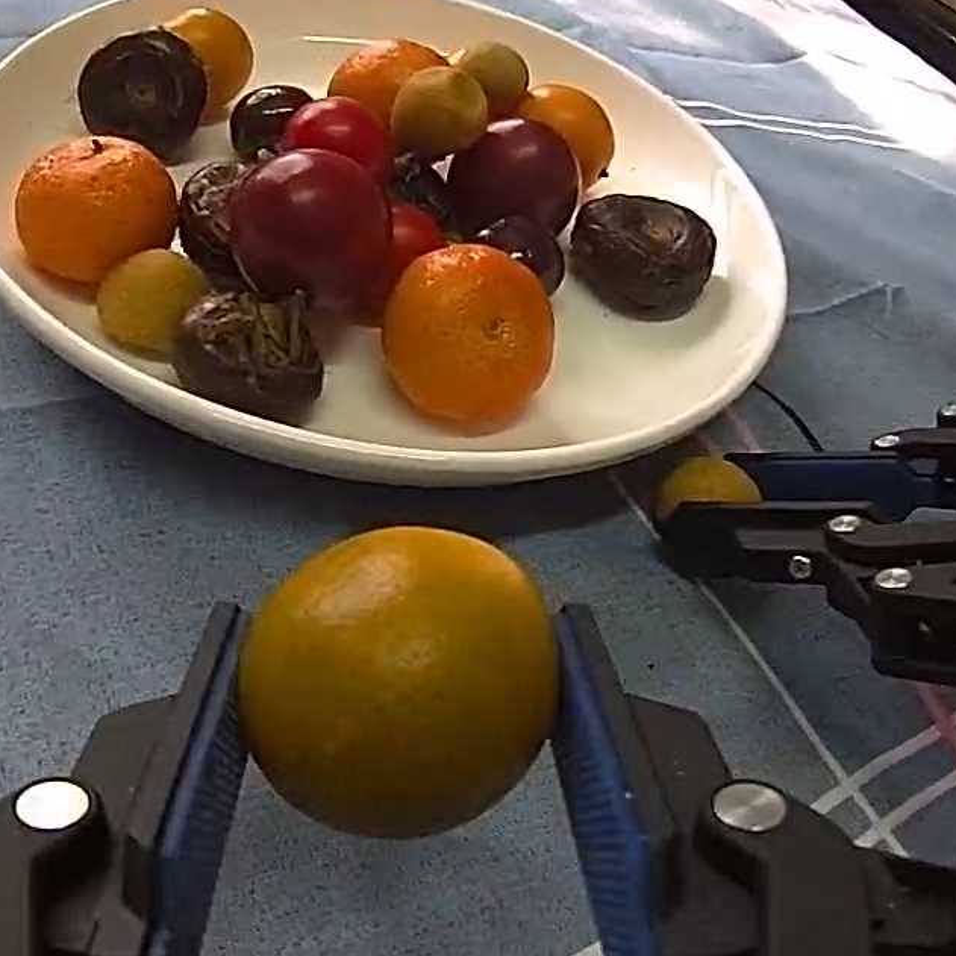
Quick one: is the yellow-orange fruit under 0.057 m wide? Write 1 for yes and 0 for no.
Answer: 1
Is the yellow-orange fruit or is the white plate the farther one from the camera?
Answer: The white plate.
